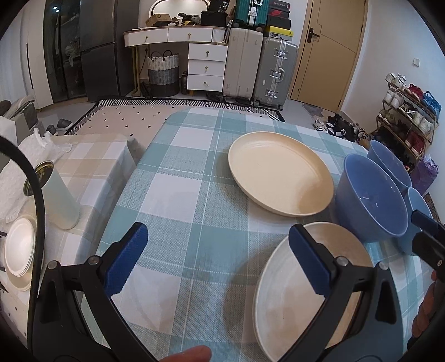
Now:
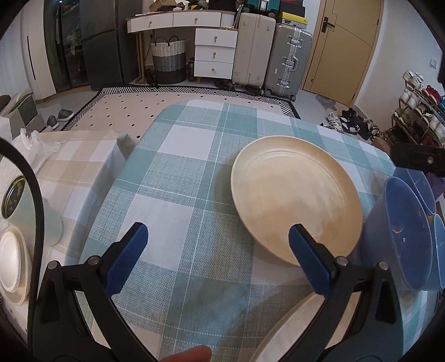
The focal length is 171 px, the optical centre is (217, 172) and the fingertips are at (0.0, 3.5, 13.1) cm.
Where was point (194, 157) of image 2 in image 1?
[199, 148]
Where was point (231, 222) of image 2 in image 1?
[229, 189]
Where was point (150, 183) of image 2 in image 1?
[167, 165]
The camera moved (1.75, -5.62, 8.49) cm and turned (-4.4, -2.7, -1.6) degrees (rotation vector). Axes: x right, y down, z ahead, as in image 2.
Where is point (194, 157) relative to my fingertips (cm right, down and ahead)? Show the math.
In image 1: (199, 148)
Lens distortion: small
Corrected for the turn = (199, 148) rotated by (4.4, 2.7, 1.6) degrees = (208, 134)
Parallax in y = 134 - 157 = -23 px
Pixels from centre = 134 - 172 = -38 px
Depth = (focal length × move down - pixels from centre × move ahead) / parallax = (171 × (-5.62) - (-38) × 8.49) / (-23) = (-961.02 - (-322.62)) / (-23) = -638.4 / (-23) = 27.8 cm
Right of the camera = (x - centre x) × depth / focal length = (194 - 217) × 27.8 / 171 = -3.7 cm
Down from the camera = (y - centre y) × depth / focal length = (157 - 172) × 27.8 / 171 = -2.4 cm
From the fingertips = (right, down, depth) - fingertips = (-3.7, -2.4, 27.8) - (0.0, 3.5, 13.1) = (-3.7, -5.9, 14.7) cm
Between the fingers? no
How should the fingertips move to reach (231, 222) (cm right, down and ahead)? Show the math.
In image 1: (229, 189)
Lens distortion: small
Corrected for the turn = (229, 189) rotated by (4.4, 2.7, 1.6) degrees = (237, 176)
Parallax in y = 176 - 222 = -46 px
Pixels from centre = 176 - 172 = 4 px
Depth = (focal length × move down - pixels from centre × move ahead) / parallax = (171 × (-5.62) - 4 × 8.49) / (-46) = (-961.02 - 33.96) / (-46) = -994.98 / (-46) = 21.6 cm
Right of the camera = (x - centre x) × depth / focal length = (231 - 217) × 21.6 / 171 = 1.8 cm
Down from the camera = (y - centre y) × depth / focal length = (222 - 172) × 21.6 / 171 = 6.3 cm
From the fingertips = (right, down, depth) - fingertips = (1.8, 6.3, 21.6) - (0.0, 3.5, 13.1) = (1.8, 2.8, 8.5) cm
Between the fingers? no
